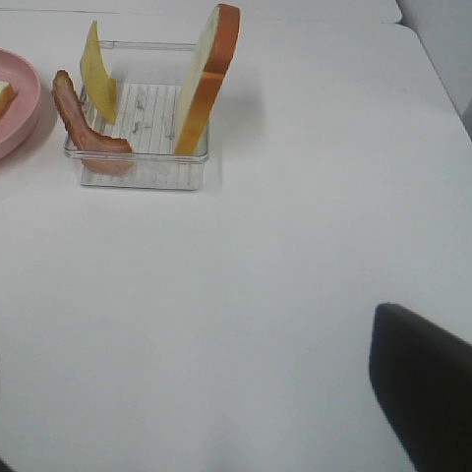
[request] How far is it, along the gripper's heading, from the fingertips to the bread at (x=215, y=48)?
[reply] 33.8 centimetres.
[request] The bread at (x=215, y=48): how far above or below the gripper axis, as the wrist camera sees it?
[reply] Up by 5.7 centimetres.
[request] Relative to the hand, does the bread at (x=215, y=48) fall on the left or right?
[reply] Right.
